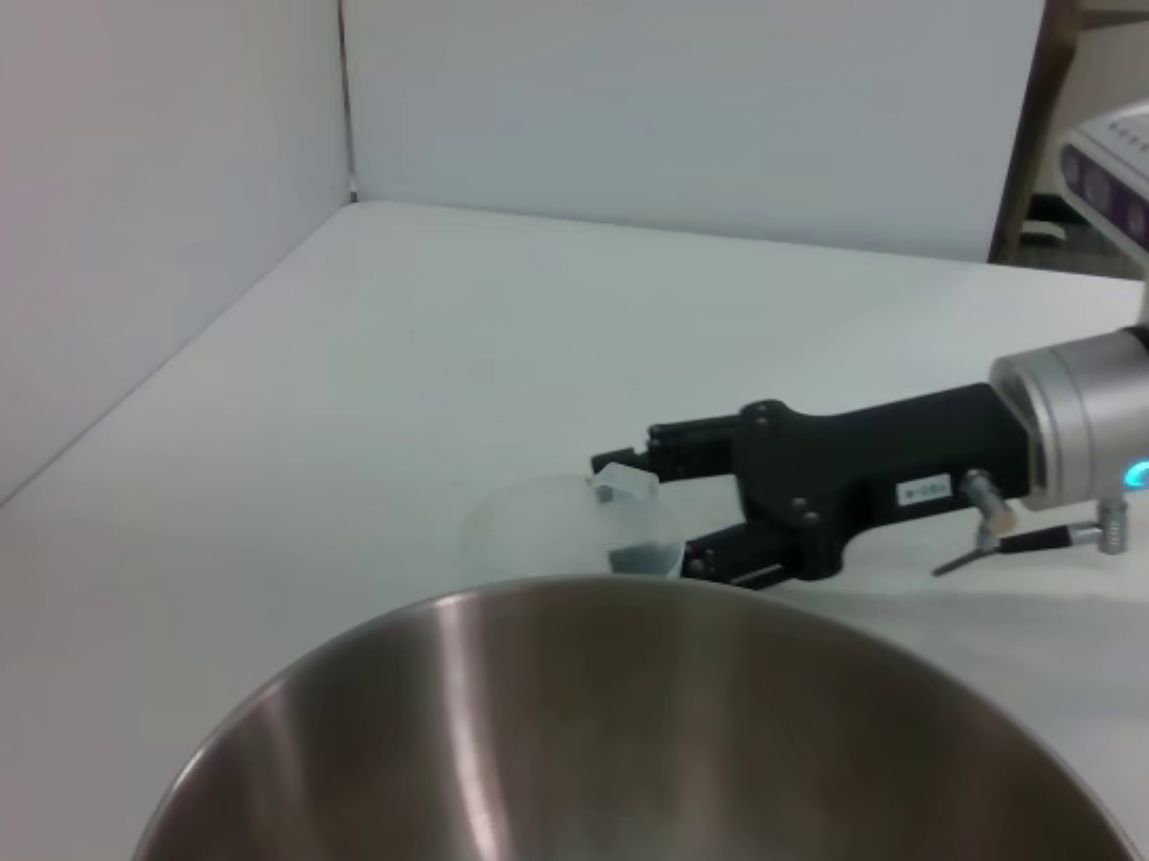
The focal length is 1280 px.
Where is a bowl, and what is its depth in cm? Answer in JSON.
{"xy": [486, 748], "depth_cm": 37.1}
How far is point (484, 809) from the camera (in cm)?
37.2
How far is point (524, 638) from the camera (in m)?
0.369
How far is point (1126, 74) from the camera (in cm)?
149.7
